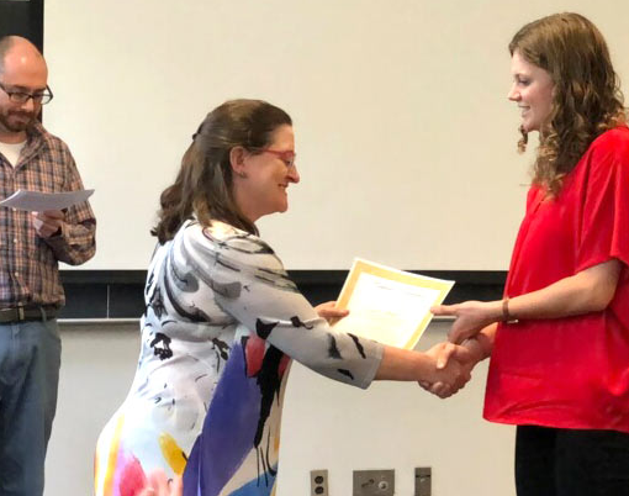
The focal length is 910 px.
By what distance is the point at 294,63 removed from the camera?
3339mm

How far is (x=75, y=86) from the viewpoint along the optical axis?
3190 millimetres

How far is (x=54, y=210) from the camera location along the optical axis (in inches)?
97.1

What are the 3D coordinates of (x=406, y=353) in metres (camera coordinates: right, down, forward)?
(0.18, 0.21, 1.82)

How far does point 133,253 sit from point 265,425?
5.51ft

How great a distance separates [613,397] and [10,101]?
177cm

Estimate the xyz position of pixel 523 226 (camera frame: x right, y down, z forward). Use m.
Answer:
(0.42, -0.04, 1.87)

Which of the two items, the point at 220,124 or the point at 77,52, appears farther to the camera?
the point at 77,52

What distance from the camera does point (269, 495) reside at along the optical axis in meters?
1.70

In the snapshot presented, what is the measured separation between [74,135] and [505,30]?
5.35 ft

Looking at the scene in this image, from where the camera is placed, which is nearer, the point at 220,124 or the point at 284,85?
the point at 220,124

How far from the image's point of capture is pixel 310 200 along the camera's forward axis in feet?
11.0

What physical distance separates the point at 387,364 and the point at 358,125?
1751 millimetres

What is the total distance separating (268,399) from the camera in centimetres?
169

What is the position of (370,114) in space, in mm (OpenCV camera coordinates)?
(206, -492, 3388)

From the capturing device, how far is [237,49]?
330 cm

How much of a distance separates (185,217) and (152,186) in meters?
1.60

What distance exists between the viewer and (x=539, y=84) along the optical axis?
177 cm

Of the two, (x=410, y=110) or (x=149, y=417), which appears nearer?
(x=149, y=417)

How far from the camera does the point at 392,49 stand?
340cm

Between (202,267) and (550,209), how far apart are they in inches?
26.6
